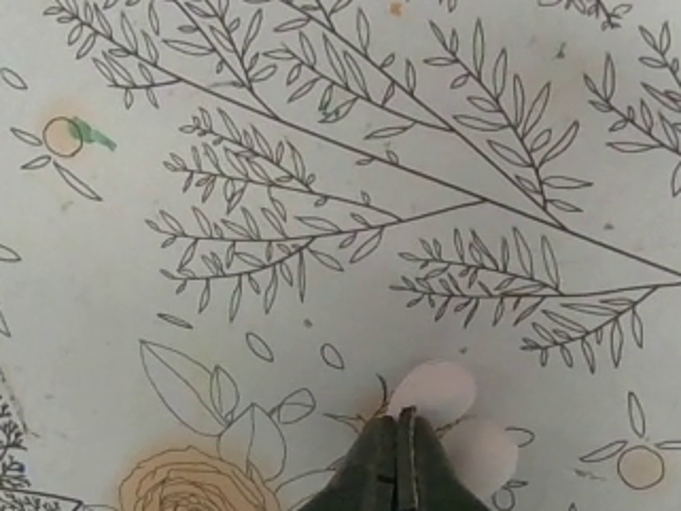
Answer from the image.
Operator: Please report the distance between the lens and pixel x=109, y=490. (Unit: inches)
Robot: 7.5 inches
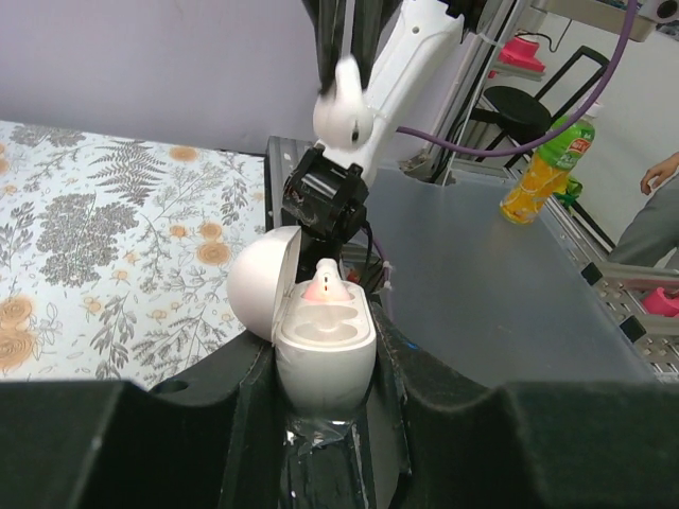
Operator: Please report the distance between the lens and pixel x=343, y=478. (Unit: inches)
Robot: 14.1 inches
